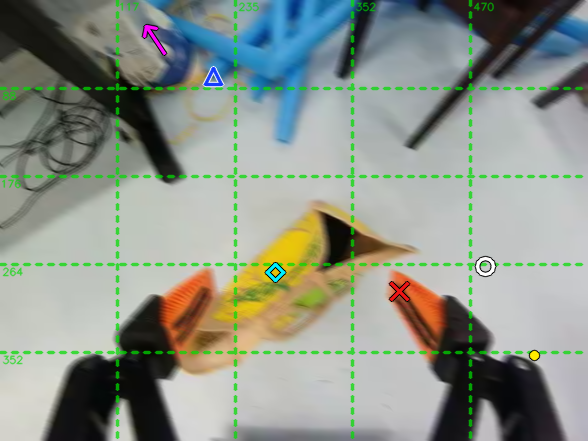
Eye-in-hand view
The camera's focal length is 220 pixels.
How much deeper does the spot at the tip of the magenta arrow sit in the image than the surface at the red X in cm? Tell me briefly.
Looks like 45.8 centimetres.
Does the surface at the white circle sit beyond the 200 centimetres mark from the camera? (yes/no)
no
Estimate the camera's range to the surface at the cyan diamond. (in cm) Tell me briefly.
It's roughly 55.9 centimetres from the lens.
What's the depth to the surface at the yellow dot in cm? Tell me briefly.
69.1 centimetres.
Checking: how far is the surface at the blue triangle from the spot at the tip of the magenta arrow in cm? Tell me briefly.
It's about 21.3 centimetres.
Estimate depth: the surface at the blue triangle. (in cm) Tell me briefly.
I'd estimate 76.5 centimetres.
